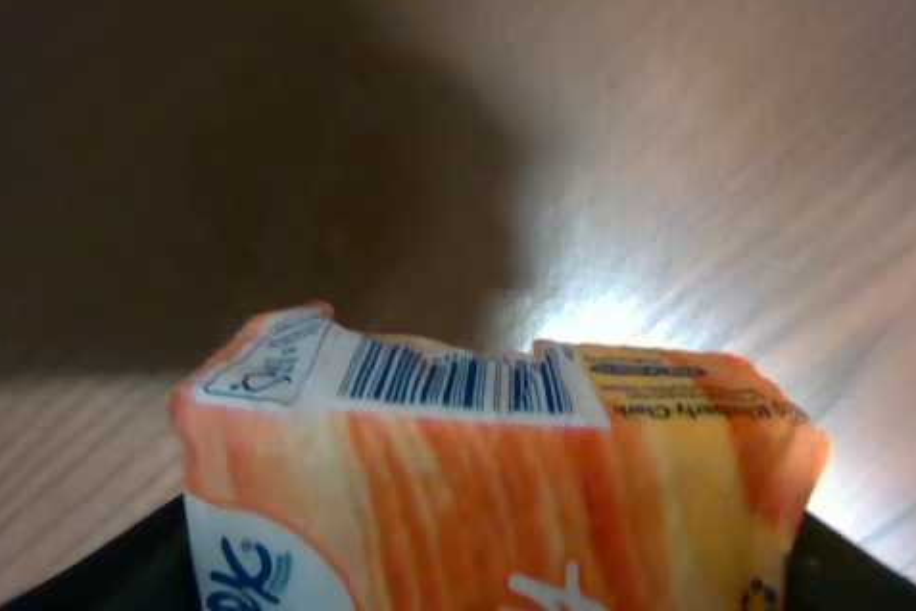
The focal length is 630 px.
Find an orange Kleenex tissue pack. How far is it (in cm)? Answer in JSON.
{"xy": [577, 477], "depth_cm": 6.0}
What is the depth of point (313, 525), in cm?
6.1
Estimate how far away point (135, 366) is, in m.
0.10
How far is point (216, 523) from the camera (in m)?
0.06
